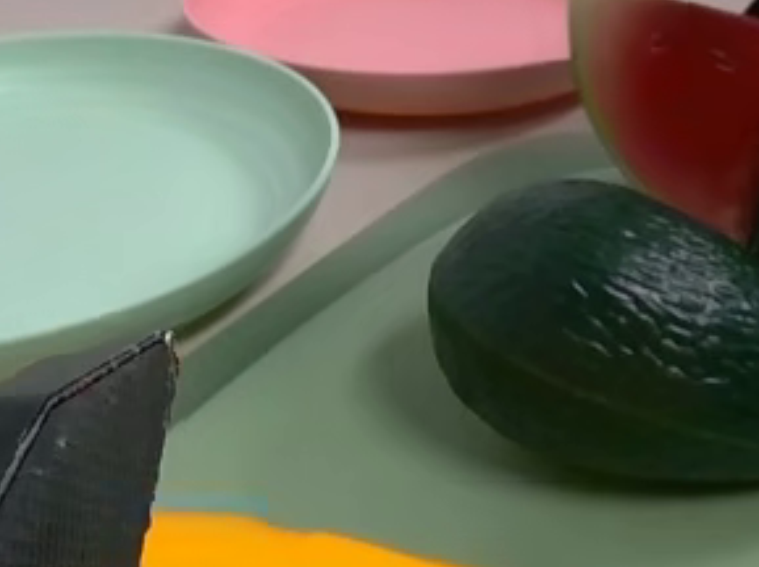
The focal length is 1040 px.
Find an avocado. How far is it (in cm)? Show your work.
Pixel: (607, 329)
Opposite edges: (599, 473), (718, 233)
Apparent span = sqrt((718 - 599)**2 + (473 - 233)**2) = 268 px
Physical span ~ 5.1 cm
Depth = focal length * physical span / apparent span = 1040 * 5.1 / 268 = 19.8 cm
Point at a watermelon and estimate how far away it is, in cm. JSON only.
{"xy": [707, 61], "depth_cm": 25.3}
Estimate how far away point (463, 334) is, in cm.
19.5
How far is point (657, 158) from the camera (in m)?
0.270
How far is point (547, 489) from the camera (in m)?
0.204
